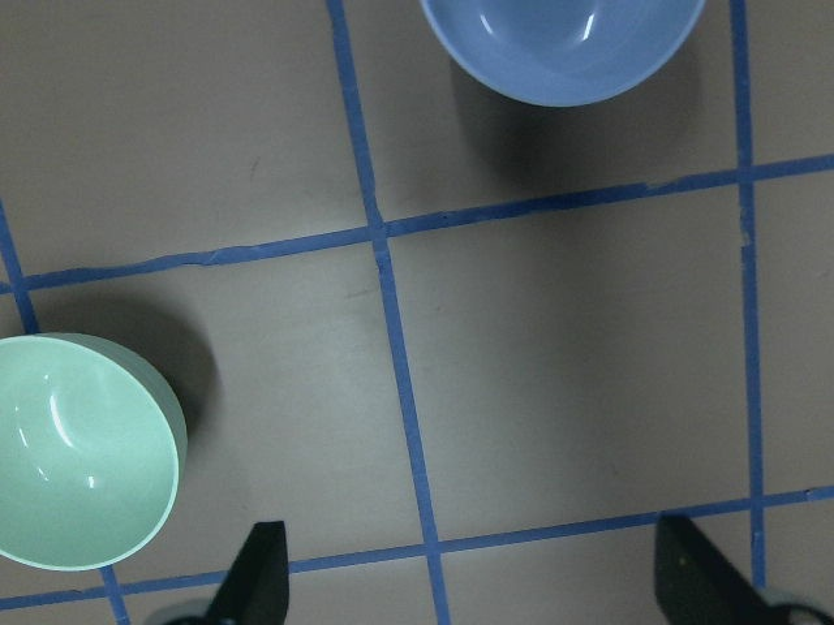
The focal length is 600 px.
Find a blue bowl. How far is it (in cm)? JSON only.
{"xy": [549, 52], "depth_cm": 35.9}
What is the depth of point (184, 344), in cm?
41.1
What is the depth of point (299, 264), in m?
0.399
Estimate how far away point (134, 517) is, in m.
0.386
